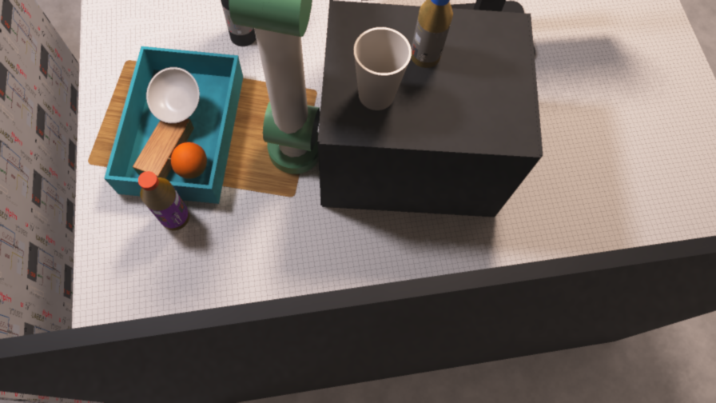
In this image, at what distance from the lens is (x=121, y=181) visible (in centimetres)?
105.0

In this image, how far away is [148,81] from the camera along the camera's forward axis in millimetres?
1194

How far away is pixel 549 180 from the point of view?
1.167m

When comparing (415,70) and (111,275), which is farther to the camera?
(111,275)

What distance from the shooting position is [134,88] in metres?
1.126

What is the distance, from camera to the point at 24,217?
1377 mm

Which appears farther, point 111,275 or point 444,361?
point 444,361

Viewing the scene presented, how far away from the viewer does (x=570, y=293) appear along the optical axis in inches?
30.22

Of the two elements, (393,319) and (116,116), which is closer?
(393,319)

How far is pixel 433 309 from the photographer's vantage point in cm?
71.4

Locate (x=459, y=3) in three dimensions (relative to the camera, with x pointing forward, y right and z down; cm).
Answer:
(133.0, 24.1, -46.7)

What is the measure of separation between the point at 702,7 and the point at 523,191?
1.924 metres

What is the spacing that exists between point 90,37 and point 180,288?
0.620 meters

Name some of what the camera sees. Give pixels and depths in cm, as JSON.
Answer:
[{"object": "block", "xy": [162, 147], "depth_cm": 110.9}, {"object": "cup", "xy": [383, 59], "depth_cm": 87.3}, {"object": "bowl", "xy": [173, 95], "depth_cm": 114.0}, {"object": "bottle", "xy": [163, 201], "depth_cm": 97.2}]

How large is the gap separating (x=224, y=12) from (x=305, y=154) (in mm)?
347

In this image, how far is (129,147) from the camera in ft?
3.696

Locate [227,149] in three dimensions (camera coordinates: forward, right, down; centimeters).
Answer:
(114.0, -26.5, -10.6)

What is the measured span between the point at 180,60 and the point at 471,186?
2.159 ft
